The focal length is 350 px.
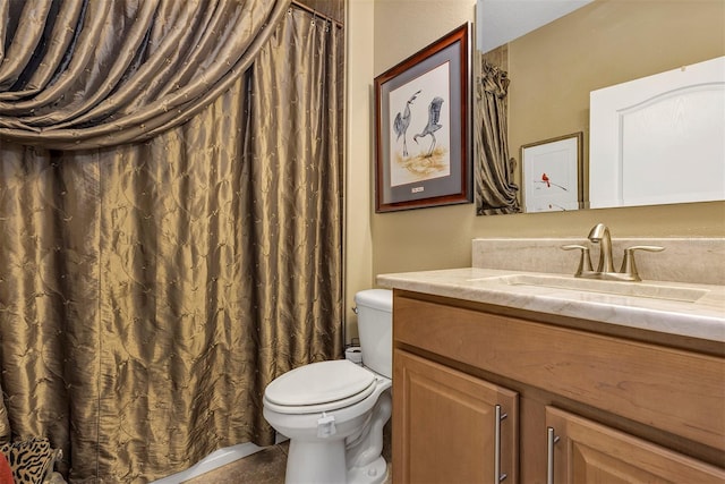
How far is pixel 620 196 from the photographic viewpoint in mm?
1036

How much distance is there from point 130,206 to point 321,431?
3.43 ft

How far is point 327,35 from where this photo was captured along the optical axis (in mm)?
1757

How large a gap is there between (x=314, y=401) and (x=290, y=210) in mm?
843

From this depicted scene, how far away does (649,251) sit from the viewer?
3.03ft

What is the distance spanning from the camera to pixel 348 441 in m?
1.47

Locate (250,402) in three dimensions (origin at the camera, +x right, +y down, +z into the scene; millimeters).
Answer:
(-488, 704, 1546)

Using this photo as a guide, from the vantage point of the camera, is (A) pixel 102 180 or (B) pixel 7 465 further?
(A) pixel 102 180

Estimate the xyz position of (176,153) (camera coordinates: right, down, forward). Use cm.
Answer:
(-72, -34, 136)

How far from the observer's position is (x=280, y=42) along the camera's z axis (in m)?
1.60

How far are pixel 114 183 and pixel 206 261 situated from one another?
1.37ft

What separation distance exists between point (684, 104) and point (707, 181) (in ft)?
0.70

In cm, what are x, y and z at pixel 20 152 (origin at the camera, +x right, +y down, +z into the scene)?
(-110, -29, 113)

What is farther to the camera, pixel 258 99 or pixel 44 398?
pixel 258 99

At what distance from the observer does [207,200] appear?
142 centimetres

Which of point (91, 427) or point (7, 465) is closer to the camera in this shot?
point (7, 465)

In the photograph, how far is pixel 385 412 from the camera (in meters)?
1.51

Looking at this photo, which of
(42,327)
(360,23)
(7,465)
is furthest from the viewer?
(360,23)

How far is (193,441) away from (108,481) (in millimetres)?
279

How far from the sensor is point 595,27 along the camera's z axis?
110cm

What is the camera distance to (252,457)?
158cm

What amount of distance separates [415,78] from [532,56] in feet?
1.75

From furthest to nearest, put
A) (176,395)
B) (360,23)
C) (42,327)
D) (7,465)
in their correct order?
(360,23) → (176,395) → (42,327) → (7,465)
